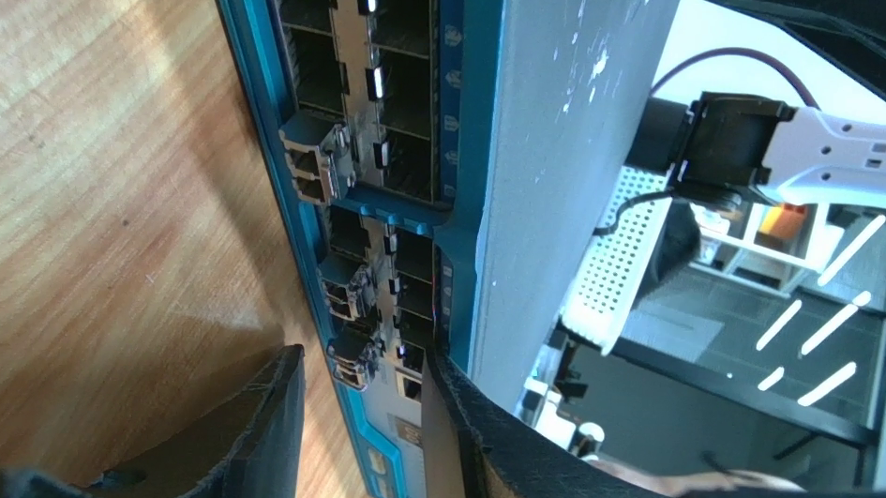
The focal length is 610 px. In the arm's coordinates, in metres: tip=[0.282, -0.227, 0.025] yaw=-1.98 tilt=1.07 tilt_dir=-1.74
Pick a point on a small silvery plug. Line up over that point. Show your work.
Small silvery plug: at (355, 357)
Spot straight below the gripper: (359, 365)
Gap right in the image: about 0.000 m
Gap up in the image: about 0.003 m
Image right, in the arm's axes = (cos(yaw), sin(yaw)) = (cos(-1.98), sin(-1.98)) = (-0.398, -0.917)
Image up, in the arm's axes = (-sin(yaw), cos(yaw)) = (0.917, -0.398)
Move = gap right * image right + gap up * image up = 0.000 * (-0.398, -0.917) + 0.003 * (0.917, -0.398) = (0.003, -0.001) m
New position = tip + move = (0.282, -0.227) + (0.003, -0.001) = (0.285, -0.228) m
Length of the move = sqrt(0.003^2 + (-0.001)^2) = 0.003 m
Lined up already (within 0.02 m)? 0.003 < 0.02, so yes
